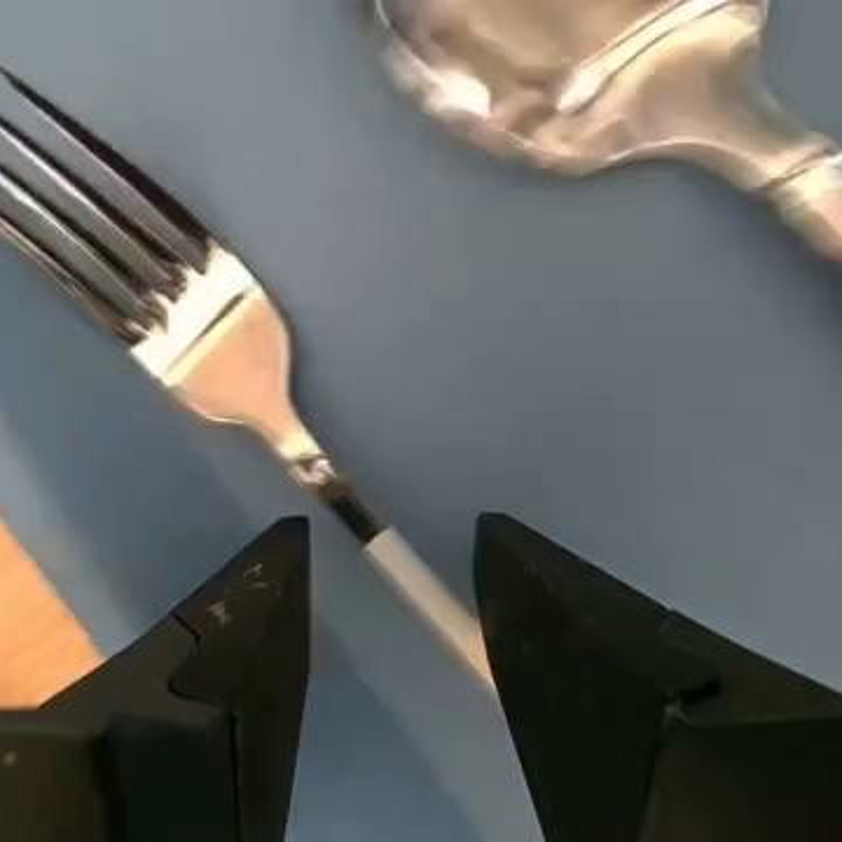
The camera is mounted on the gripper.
Can you tell me whether the spoon at (623, 94) is more than 200 mm from the gripper's fingertips in a straight line?
1. No
2. Yes
1
Should the gripper move to the right or to the left in order to pull away from the fork at (132, 281)?
1. left
2. right
2
In this photo, which way must the spoon at (623, 94) travel vertically to reach the fork at (132, 281): up or down?
1. down
2. up
1
